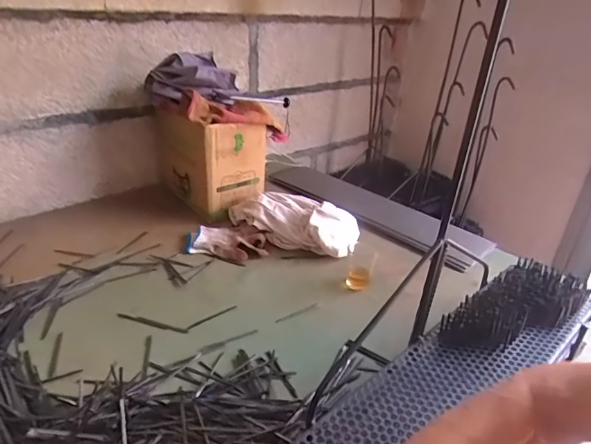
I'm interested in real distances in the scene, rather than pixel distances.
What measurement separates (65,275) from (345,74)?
4.441ft

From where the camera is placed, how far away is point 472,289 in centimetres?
86.3

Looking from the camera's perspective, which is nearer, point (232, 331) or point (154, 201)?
point (232, 331)

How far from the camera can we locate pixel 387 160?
181.4cm

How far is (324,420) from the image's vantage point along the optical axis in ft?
1.577

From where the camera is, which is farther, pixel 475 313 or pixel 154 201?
pixel 154 201

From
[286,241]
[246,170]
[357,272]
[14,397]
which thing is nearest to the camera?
[14,397]

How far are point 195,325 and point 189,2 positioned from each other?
77.1cm

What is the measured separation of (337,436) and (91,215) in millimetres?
808

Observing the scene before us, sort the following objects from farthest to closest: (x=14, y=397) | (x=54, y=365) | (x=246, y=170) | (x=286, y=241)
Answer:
1. (x=246, y=170)
2. (x=286, y=241)
3. (x=54, y=365)
4. (x=14, y=397)

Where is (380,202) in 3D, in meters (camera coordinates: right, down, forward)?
(0.238, -0.055, 1.199)

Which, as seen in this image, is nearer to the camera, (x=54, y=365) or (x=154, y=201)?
(x=54, y=365)

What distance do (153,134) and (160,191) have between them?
147 mm

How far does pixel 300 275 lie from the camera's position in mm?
879

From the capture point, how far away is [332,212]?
0.943 metres

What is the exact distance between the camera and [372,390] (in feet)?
1.698

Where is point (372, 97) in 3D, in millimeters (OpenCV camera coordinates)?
(325, -529, 1817)

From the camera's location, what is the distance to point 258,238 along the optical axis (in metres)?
0.930

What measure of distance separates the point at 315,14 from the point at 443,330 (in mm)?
1120

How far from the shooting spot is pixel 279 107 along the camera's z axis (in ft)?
4.084

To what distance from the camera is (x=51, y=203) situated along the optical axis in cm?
103.6

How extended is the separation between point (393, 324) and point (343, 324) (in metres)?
0.166

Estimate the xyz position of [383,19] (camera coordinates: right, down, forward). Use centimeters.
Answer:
(33.4, -76.5, 161.5)
